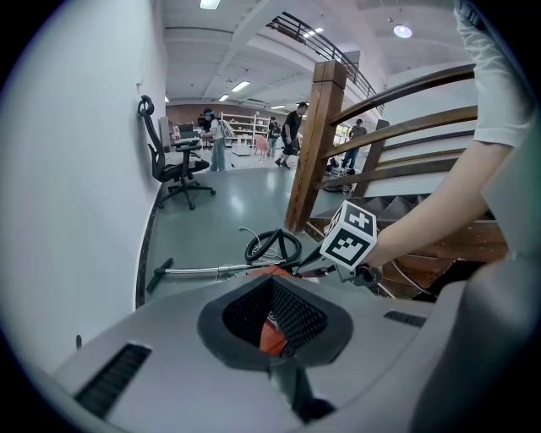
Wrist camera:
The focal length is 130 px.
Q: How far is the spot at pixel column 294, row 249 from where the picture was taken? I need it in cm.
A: around 99.3 centimetres
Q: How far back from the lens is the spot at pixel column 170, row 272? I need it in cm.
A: around 62.0 centimetres
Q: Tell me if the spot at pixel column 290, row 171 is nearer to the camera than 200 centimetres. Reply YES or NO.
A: NO
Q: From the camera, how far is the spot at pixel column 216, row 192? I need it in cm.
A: around 163.6 centimetres
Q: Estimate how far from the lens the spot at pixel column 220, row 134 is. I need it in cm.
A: around 236.0 centimetres
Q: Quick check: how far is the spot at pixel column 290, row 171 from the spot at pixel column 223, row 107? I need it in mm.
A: around 5040 millimetres
